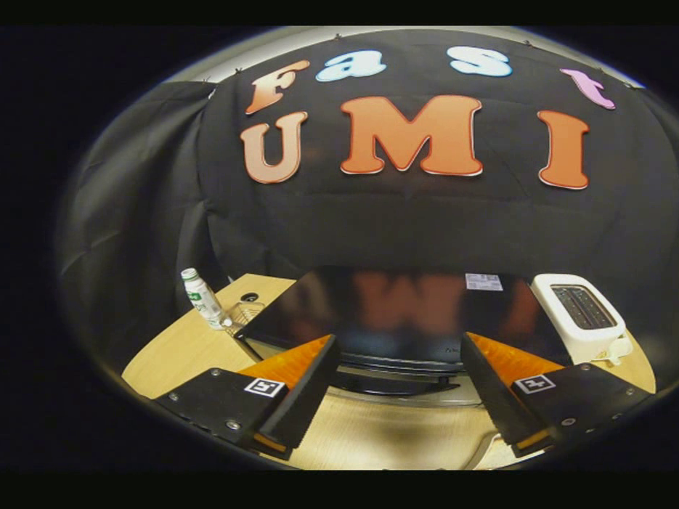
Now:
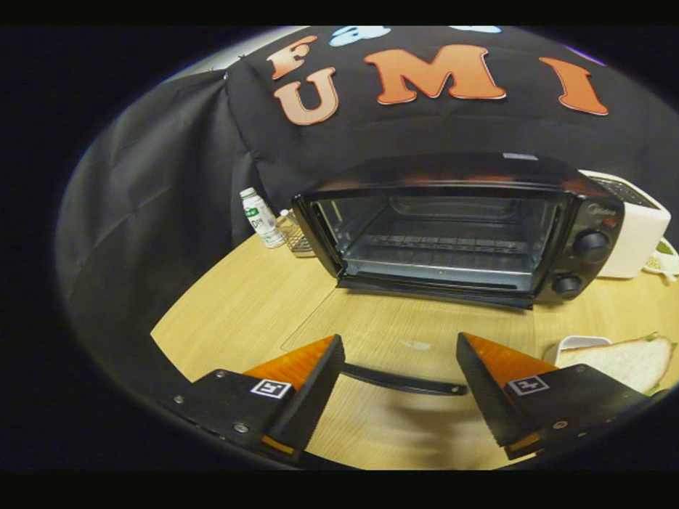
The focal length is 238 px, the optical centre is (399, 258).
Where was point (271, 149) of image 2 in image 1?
[226, 201]
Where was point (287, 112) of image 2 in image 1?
[247, 162]
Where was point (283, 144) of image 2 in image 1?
[240, 196]
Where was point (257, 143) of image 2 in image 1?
[213, 191]
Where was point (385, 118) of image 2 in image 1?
[345, 191]
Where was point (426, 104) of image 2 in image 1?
[392, 179]
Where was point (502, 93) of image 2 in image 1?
[479, 168]
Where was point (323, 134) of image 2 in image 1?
[278, 198]
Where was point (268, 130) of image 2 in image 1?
[228, 177]
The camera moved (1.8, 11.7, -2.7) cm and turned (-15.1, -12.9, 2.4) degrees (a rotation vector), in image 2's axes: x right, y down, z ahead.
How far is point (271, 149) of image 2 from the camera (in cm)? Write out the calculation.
Match in image 1: (226, 201)
Lens distortion: too large to triangulate
Depth by eye ≈ 88.1 cm
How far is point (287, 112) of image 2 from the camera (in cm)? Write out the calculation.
Match in image 1: (247, 162)
Lens distortion: too large to triangulate
Depth by eye ≈ 72.5 cm
